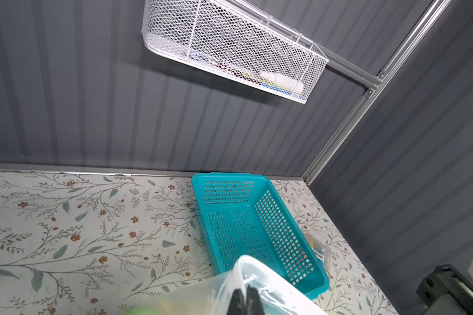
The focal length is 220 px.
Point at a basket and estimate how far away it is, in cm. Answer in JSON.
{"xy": [202, 32], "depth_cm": 40.5}
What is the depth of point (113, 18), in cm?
41.4
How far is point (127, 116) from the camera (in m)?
0.547
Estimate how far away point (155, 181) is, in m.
0.638
